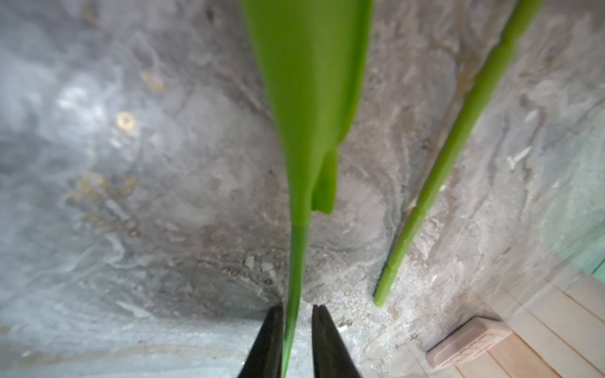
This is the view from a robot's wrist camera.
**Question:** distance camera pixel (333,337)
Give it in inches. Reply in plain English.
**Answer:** Relative to the camera, pixel (333,337) sits at a depth of 2.8 inches.

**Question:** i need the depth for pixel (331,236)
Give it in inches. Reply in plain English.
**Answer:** Seen from the camera, pixel (331,236) lies at a depth of 3.1 inches.

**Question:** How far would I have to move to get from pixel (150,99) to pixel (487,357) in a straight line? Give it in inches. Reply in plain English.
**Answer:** Straight-line distance, pixel (150,99) to pixel (487,357): 25.5 inches.

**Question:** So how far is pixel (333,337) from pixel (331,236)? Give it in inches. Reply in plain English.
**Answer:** Pixel (331,236) lies at a distance from pixel (333,337) of about 1.2 inches.

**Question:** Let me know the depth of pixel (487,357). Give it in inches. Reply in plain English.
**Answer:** The image puts pixel (487,357) at a depth of 16.7 inches.

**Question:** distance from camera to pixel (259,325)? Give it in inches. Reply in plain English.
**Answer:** As far as I can tell, pixel (259,325) is 3.7 inches from the camera.

